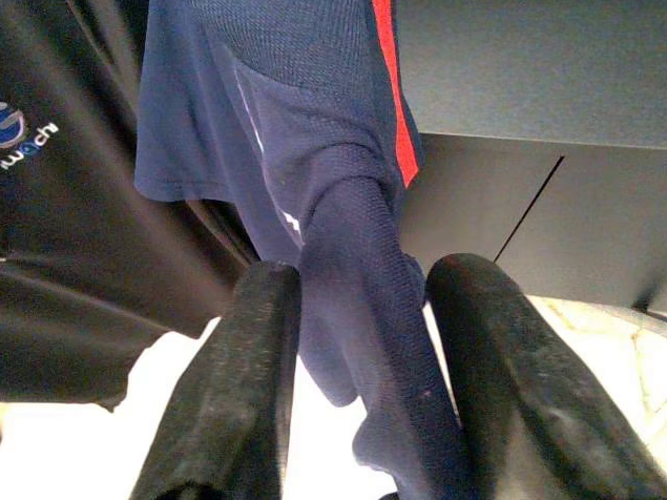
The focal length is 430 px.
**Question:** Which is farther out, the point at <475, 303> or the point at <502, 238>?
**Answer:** point at <502, 238>

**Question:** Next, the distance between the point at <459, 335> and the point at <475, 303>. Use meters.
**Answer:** 0.009

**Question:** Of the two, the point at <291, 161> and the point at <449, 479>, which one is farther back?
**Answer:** point at <291, 161>

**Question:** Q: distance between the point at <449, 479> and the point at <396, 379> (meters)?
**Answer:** 0.019

